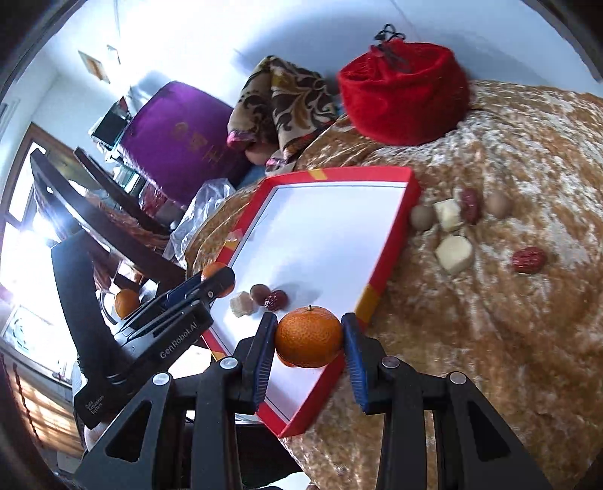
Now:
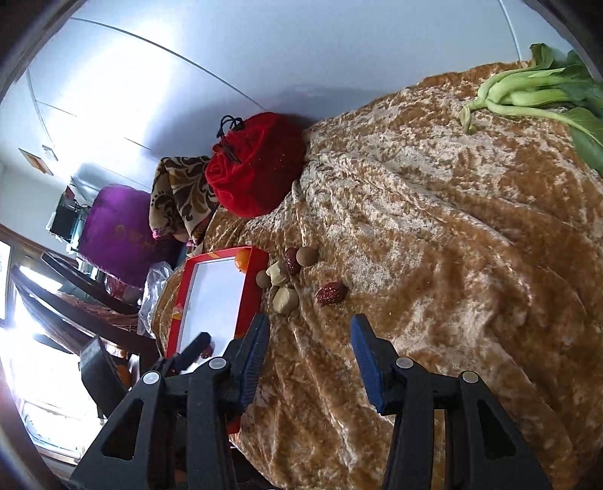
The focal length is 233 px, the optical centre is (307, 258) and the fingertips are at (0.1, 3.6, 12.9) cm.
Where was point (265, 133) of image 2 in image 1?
[445, 56]
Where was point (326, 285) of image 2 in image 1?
[525, 248]
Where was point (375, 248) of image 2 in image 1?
[575, 224]
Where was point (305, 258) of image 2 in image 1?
[495, 206]
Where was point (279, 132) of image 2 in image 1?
[455, 65]
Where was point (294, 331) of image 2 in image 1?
[472, 299]
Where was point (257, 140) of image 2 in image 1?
[435, 58]
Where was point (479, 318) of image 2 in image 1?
out of view
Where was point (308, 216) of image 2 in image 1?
[494, 161]
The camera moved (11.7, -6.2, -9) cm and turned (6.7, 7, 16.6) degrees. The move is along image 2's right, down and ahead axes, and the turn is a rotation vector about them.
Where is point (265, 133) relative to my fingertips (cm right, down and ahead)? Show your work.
Match in image 1: (445, 56)
Lens distortion: too large to triangulate
Depth by eye ≈ 26.8 cm
Right of the camera ≈ -5.6 cm
Down from the camera ≈ -16.3 cm
Offset = (right, down, depth) - fingertips = (-5.6, -16.3, 26.8) - (0.1, 3.6, 12.9) = (-5.7, -19.9, 13.9) cm
If I closed now, would that point be between the fingertips? no
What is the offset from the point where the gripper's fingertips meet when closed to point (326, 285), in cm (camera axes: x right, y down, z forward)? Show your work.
Match in image 1: (525, 248)
Lens distortion: too large to triangulate
Depth by eye ≈ 21.8 cm
Right of the camera = (x - centre x) * depth / focal length = (326 - 307) * 21.8 / 233 = 1.8 cm
Down from the camera = (y - centre y) * depth / focal length = (285 - 258) * 21.8 / 233 = 2.5 cm
Offset = (right, down, depth) - fingertips = (1.8, 2.5, 21.8) - (0.1, 3.6, 12.9) = (1.7, -1.1, 8.9) cm
If I closed now, would that point be between the fingertips? no
